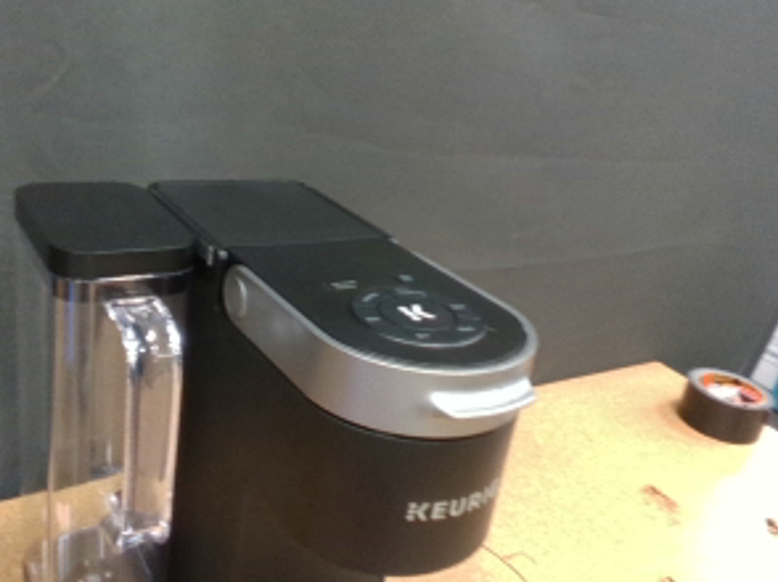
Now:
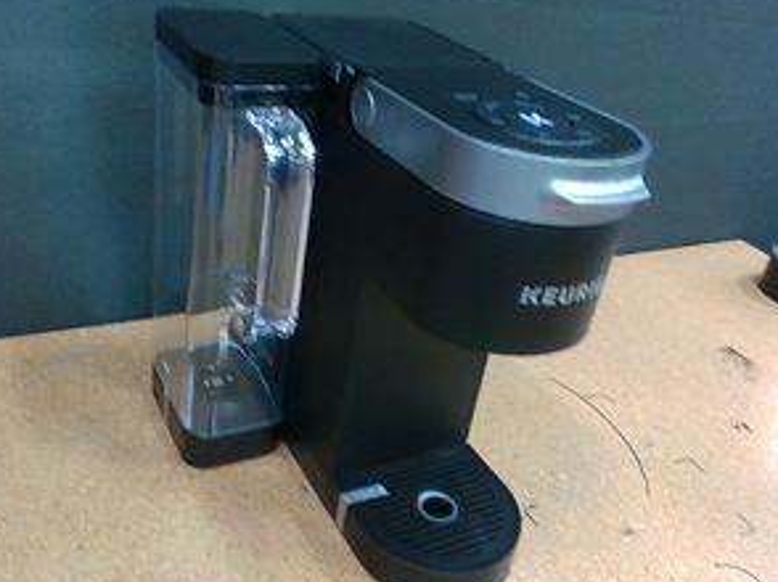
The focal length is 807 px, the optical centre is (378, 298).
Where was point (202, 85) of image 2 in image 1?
[57, 281]
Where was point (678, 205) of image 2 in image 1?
[593, 333]
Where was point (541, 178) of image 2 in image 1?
[419, 390]
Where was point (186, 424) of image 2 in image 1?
out of view
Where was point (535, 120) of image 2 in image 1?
[416, 314]
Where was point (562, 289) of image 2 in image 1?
[452, 502]
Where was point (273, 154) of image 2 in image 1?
[135, 350]
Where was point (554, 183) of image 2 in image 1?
[433, 396]
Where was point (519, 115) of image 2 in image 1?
[399, 308]
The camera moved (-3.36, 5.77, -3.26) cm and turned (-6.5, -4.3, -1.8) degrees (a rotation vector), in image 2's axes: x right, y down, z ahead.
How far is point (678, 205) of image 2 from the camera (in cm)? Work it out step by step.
Same point in image 1: (593, 333)
Lens distortion: small
Without the rotation = (593, 333) rotated by (6.5, 4.3, 1.8) degrees = (660, 249)
Shift in y = 249 - 205 = 44 px
Pixels from centre = 249 - 298 = -49 px
Depth = (focal length · move down - pixels from centre · move ahead) / shift = (807 · 5.77 - (-49) · (-3.26)) / 44 = (4656.39 - 159.74) / 44 = 4496.65 / 44 = 102.2 cm
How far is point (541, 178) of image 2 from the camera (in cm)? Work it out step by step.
Same point in image 1: (419, 390)
Lens distortion: small
Without the rotation = (419, 390) rotated by (6.5, 4.3, 1.8) degrees = (478, 301)
Shift in y = 301 - 178 = 123 px
Pixels from centre = 301 - 298 = 3 px
Depth = (focal length · move down - pixels from centre · move ahead) / shift = (807 · 5.77 - 3 · (-3.26)) / 123 = (4656.39 - (-9.78)) / 123 = 4666.17 / 123 = 37.9 cm
